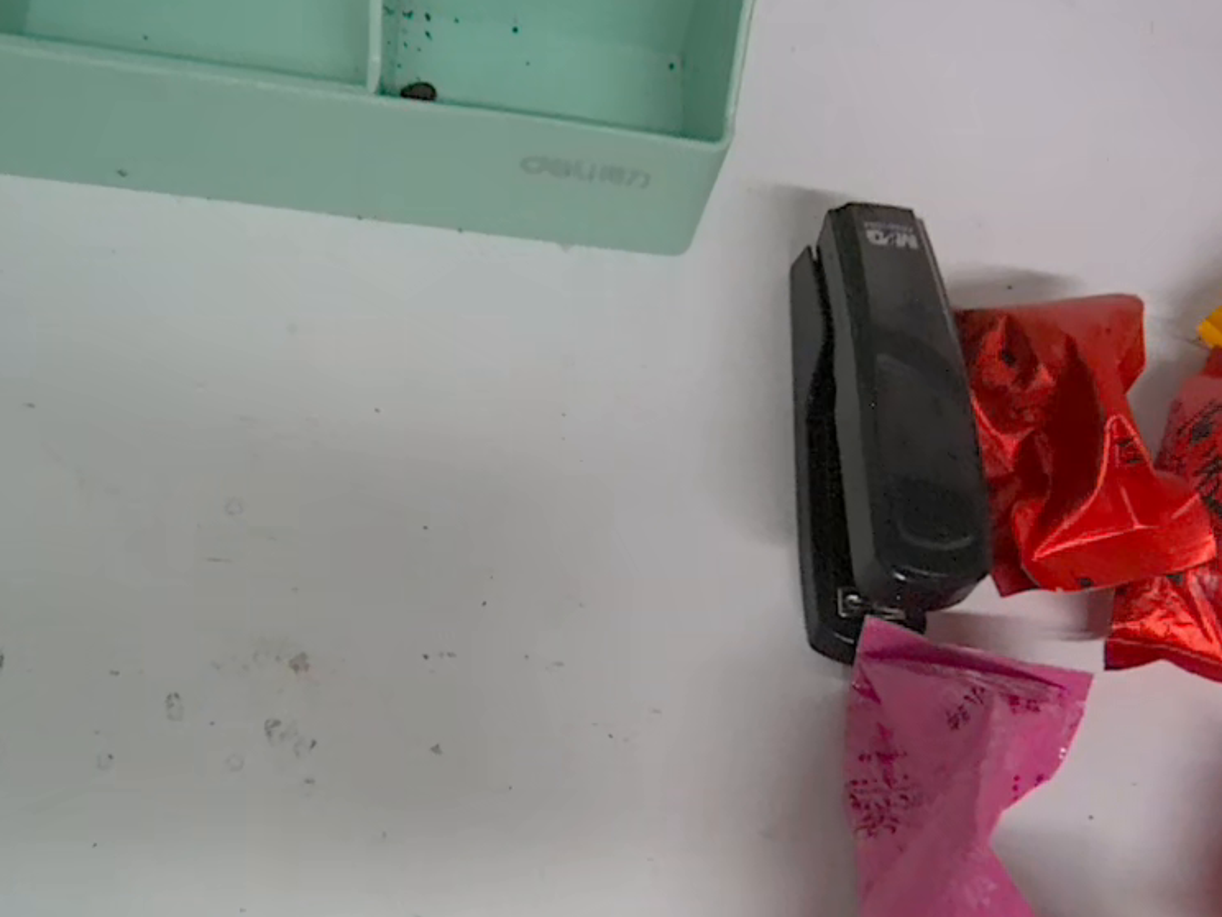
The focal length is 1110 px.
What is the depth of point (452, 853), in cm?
24.6
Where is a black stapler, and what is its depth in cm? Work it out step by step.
Pixel: (891, 470)
Edges: (874, 206), (899, 621)
Apparent size = sqrt((899 - 874)**2 + (621 - 206)**2) = 416 px
True size ~ 10.0 cm
Depth = focal length * true size / apparent size = 1110 * 10.0 / 416 = 26.7 cm
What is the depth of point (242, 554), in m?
0.254
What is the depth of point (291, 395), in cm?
26.7
